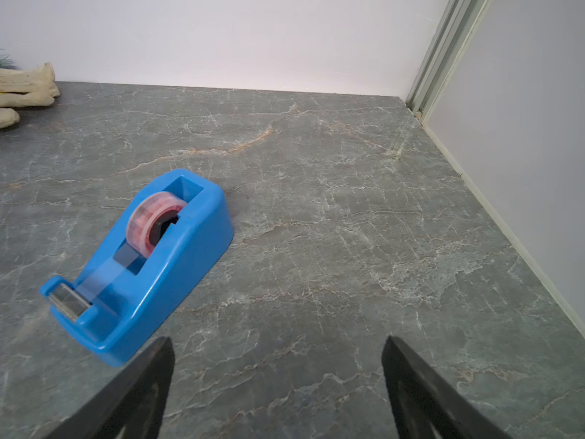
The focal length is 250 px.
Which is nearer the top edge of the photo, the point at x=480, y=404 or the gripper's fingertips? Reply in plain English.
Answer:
The gripper's fingertips are nearer the top of the photo than the point at x=480, y=404.
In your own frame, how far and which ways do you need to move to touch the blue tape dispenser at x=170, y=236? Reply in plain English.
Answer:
Should be 6.8 cm to the left, 0.6 cm up and 6.9 cm forward.
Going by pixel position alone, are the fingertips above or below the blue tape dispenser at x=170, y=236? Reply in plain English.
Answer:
In the picture, the fingertips are below the blue tape dispenser at x=170, y=236.
